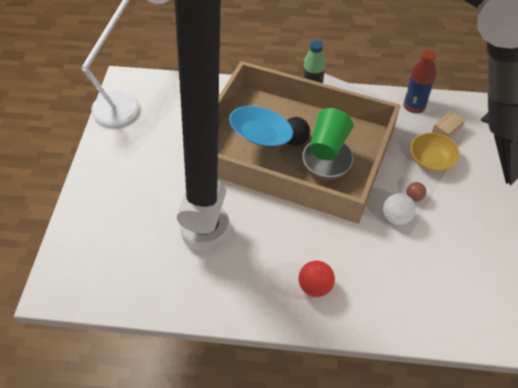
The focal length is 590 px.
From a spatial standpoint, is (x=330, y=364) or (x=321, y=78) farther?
(x=330, y=364)

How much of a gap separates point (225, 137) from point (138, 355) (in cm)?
85.5

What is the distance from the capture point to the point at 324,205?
4.076ft

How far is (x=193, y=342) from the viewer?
1.89 meters

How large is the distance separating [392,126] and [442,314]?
431 millimetres

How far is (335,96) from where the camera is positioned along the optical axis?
1.39 m

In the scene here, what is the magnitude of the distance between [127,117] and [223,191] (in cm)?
39.2

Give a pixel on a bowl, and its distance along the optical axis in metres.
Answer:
(435, 151), 1.357 metres

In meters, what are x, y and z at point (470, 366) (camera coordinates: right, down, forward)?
(0.389, 0.318, 1.079)

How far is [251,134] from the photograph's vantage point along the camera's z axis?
50.84 inches

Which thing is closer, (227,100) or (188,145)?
(188,145)

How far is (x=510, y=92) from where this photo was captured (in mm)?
749

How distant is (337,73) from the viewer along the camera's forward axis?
8.592 ft

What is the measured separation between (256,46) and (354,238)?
1708mm

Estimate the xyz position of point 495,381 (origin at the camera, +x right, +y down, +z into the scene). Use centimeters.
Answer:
(72.8, 57.6, 180.6)

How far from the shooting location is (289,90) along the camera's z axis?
1.44 metres

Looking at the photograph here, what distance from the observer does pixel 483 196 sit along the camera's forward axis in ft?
4.22

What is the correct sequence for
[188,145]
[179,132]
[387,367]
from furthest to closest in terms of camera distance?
1. [387,367]
2. [179,132]
3. [188,145]
